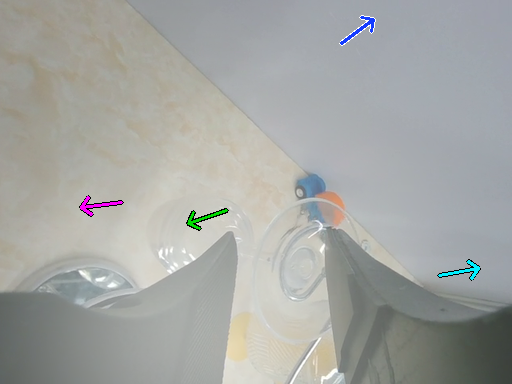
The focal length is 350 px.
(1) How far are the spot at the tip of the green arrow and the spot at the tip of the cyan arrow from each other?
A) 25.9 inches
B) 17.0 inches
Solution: A) 25.9 inches
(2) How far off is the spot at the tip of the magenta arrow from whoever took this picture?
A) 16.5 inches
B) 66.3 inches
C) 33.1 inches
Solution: A) 16.5 inches
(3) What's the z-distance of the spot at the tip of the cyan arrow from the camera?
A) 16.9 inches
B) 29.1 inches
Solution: B) 29.1 inches
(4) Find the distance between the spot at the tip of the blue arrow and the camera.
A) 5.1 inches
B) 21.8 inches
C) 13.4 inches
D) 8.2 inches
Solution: C) 13.4 inches
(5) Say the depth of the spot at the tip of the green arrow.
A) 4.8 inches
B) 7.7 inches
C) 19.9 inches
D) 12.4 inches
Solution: C) 19.9 inches
